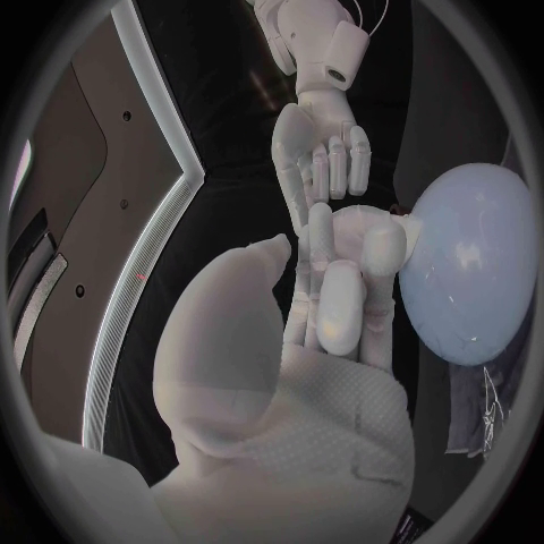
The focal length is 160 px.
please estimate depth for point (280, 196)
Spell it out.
nine hundred sixty-three millimetres

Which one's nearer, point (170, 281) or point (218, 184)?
point (170, 281)

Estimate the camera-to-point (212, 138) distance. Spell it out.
one thousand one hundred four millimetres

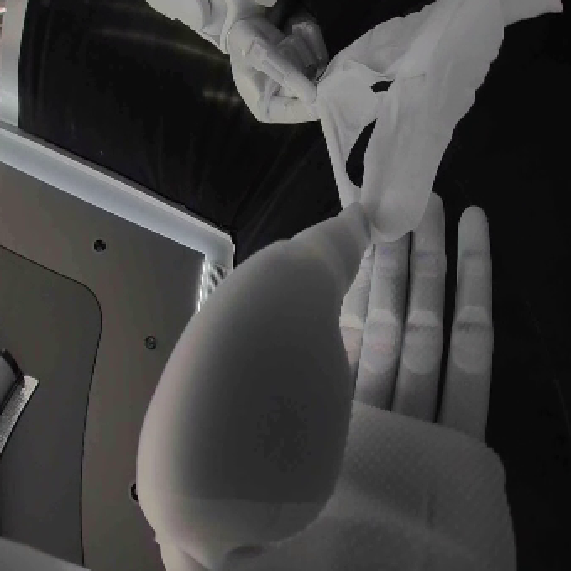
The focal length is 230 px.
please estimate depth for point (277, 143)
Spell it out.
one thousand one hundred sixty millimetres

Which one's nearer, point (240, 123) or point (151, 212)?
point (240, 123)

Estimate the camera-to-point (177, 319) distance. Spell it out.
one thousand two hundred fourteen millimetres

